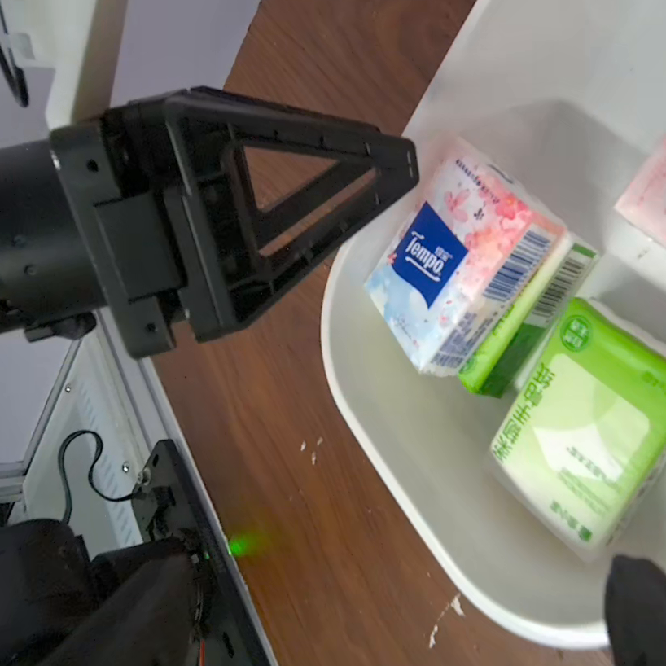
The overall length of the green packet near column 613, row 392 works out to 7.2 cm.
The green packet near column 613, row 392 is at a depth of 18.9 cm.
